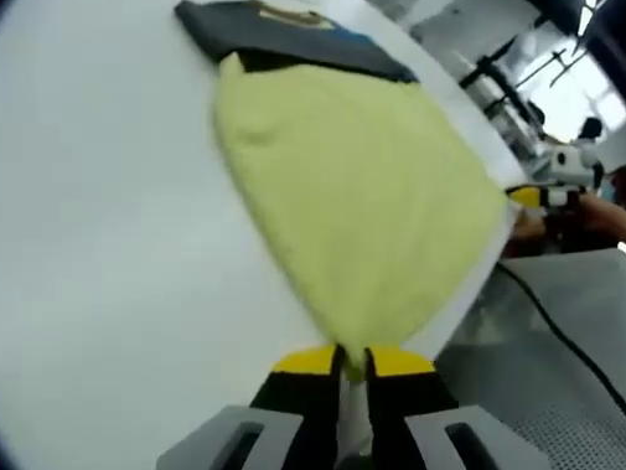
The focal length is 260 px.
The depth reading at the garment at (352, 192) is 17 cm.
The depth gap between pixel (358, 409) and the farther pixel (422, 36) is 280 cm.
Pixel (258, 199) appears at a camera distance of 14 cm.
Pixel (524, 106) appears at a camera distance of 54 cm.
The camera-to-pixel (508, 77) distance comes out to 59 cm.
